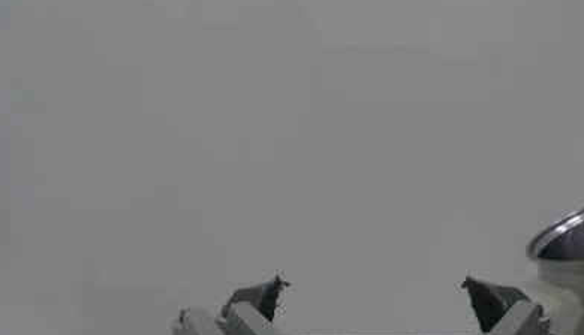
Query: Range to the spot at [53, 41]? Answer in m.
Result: Its depth is about 0.695 m.
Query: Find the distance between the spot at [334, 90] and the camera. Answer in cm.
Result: Somewhere near 65.4 cm.
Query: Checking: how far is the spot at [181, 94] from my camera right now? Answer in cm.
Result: I'd estimate 67.3 cm.
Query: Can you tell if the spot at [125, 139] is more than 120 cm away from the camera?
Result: nope
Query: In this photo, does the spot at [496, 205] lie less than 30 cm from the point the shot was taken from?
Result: nope
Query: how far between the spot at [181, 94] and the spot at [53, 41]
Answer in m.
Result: Estimated: 0.188 m.
